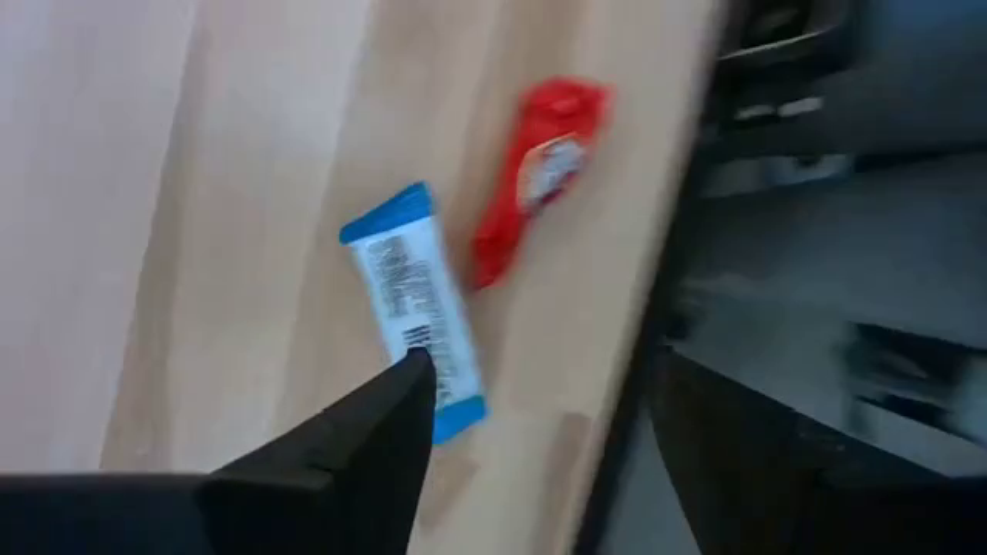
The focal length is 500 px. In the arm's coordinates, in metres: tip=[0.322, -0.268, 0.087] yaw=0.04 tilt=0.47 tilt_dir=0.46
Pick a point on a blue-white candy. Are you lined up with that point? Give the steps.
Blue-white candy: at (412, 333)
Spot straight below the gripper: (432, 303)
Error right in the picture: about -0.007 m
Error up in the picture: about -0.011 m
Picture right, in the arm's axes = (cos(yaw), sin(yaw)) = (cos(0.04), sin(0.04)) = (0.999, 0.040)
Picture up, in the arm's axes = (-sin(yaw), cos(yaw)) = (-0.040, 0.999)
Move = error right * picture right + error up * picture up = -0.007 * (0.999, 0.040) + (-0.011) * (-0.040, 0.999) = (-0.007, -0.011) m
Target = tip + move = (0.322, -0.268) + (-0.007, -0.011) = (0.315, -0.279) m
Length of the move = sqrt((-0.007)^2 + (-0.011)^2) = 0.013 m
Lined up (within 0.02 m)? 0.013 < 0.02, so yes
